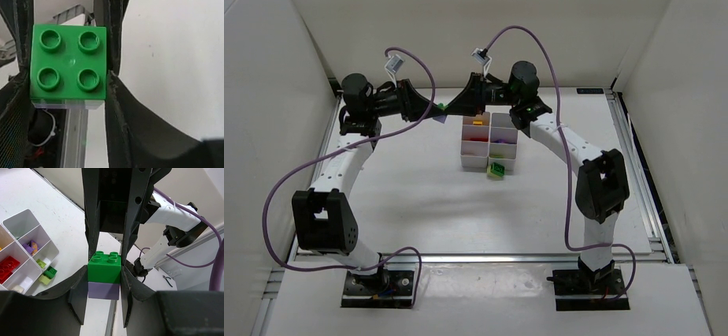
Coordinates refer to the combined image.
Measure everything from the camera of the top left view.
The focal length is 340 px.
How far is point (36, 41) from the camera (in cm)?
14.3
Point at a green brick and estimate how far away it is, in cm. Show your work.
Pixel: (69, 62)
Opposite edges: (68, 25), (68, 106)
Size in pixels = 106 - 25 = 81 px
Real size ≈ 3.4 cm
Distance = focal length * real size / size in pixels = 340 * 3.4 / 81 = 14.3 cm
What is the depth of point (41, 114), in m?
0.619
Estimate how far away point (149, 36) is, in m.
0.641
